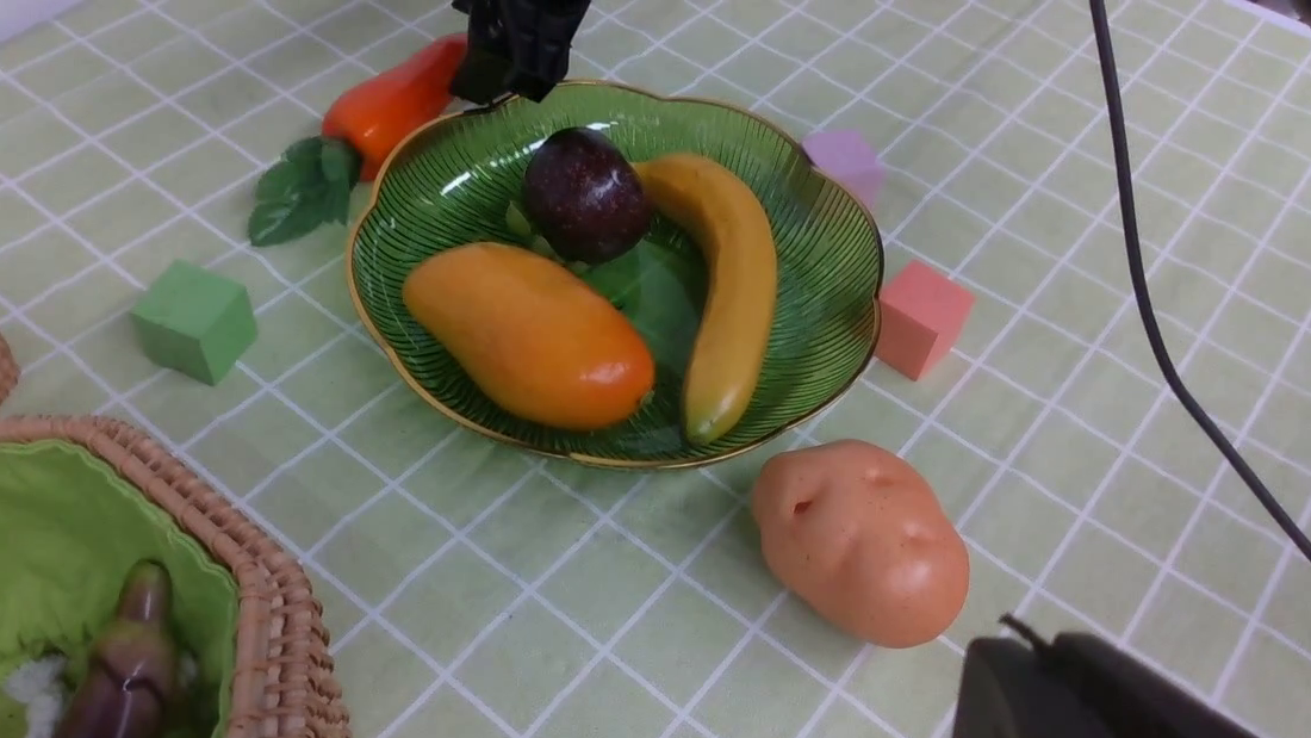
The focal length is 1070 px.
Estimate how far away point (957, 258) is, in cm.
59.1
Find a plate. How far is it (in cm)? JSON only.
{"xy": [446, 186], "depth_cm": 54.5}
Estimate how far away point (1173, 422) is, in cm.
52.6
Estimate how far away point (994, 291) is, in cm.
57.6
